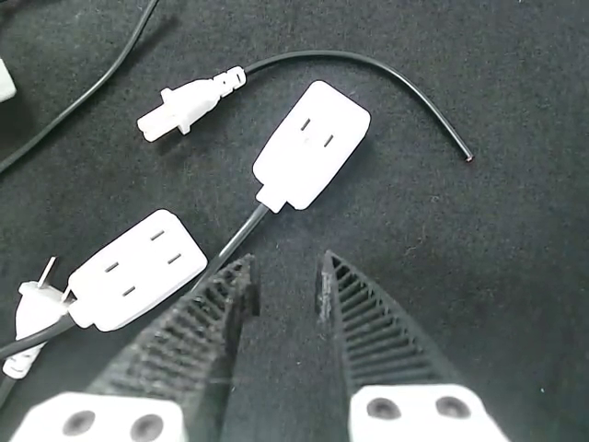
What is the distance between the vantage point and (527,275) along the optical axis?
0.586 ft

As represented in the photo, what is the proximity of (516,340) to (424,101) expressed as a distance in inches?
4.33

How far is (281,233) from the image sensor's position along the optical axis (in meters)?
0.19

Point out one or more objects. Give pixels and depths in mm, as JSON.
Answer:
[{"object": "two-slot socket", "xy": [311, 145], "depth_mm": 172}, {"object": "pronged plug", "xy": [32, 309], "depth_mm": 173}, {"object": "wider socket", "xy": [139, 269], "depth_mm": 166}, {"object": "small plug", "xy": [184, 104], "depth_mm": 179}]

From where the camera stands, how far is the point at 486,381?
172 millimetres

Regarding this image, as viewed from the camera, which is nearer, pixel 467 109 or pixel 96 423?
pixel 96 423

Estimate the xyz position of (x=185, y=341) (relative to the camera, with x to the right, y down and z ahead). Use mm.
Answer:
(-24, 29, 96)

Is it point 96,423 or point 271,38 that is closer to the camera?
point 96,423

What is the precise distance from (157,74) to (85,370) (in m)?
0.14

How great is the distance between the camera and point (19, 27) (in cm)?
20.9

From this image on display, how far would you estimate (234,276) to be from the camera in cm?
12.3

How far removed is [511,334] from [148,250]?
153mm

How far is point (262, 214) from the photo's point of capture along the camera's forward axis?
0.583ft

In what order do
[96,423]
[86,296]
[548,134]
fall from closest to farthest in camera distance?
1. [96,423]
2. [86,296]
3. [548,134]

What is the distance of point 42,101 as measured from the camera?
7.93 inches

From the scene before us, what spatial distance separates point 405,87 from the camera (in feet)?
0.64

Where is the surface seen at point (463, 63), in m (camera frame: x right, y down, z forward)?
(0.081, -0.071, 0.197)

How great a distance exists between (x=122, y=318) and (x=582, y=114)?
21.7cm
